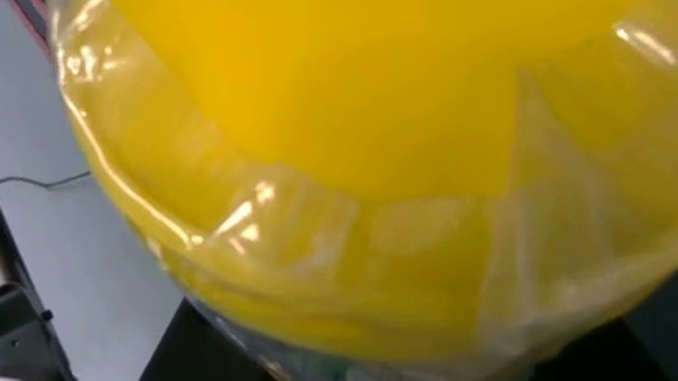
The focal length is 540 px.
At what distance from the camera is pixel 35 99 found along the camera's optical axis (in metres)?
1.662

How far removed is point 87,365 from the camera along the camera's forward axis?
126.3cm

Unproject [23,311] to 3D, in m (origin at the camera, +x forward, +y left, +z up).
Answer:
(0.482, 0.285, -0.109)

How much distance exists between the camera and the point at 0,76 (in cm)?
172.3

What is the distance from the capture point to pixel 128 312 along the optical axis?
1.320m

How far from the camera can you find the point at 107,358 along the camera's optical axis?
1270mm

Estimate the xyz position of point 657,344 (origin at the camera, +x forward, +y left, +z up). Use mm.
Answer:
(273, -159, -77)

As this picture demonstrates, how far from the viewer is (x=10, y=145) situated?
5.201 ft

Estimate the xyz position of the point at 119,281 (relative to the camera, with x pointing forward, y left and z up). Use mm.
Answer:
(1362, 559, -233)

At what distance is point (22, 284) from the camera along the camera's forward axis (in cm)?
48.6

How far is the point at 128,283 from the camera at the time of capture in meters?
1.357

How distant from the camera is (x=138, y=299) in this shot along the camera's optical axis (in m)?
1.335
